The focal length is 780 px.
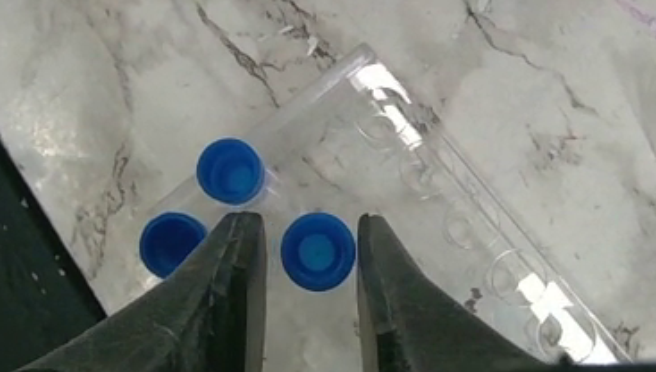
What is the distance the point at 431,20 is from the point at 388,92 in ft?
0.09

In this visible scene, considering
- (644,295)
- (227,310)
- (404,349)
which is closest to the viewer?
(404,349)

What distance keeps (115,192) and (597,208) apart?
0.489ft

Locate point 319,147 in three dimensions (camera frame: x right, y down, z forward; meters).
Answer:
(-0.003, -0.012, 0.242)

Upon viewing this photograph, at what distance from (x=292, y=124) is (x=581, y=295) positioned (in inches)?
4.03

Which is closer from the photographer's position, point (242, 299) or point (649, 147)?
point (242, 299)

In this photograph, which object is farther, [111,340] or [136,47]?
[136,47]

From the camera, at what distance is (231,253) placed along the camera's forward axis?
121 millimetres

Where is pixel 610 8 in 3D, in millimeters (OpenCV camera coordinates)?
(91, -57, 245)

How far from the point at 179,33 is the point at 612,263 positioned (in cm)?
15.3

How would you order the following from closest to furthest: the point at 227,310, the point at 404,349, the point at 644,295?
the point at 404,349, the point at 227,310, the point at 644,295

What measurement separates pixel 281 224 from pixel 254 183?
0.277 feet

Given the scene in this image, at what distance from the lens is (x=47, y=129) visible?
0.25m

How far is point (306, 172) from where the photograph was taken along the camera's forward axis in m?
0.24

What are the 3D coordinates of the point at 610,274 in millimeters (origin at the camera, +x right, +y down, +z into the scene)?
(85, 27, 235)

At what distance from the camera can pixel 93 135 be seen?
0.24m

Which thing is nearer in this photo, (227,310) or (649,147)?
(227,310)

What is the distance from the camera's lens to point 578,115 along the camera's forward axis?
0.24 m

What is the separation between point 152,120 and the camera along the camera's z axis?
0.804 feet

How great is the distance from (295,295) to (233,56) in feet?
0.26

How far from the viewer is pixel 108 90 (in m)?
0.25

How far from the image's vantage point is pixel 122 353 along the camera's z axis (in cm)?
8.4

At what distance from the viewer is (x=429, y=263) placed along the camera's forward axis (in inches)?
9.34
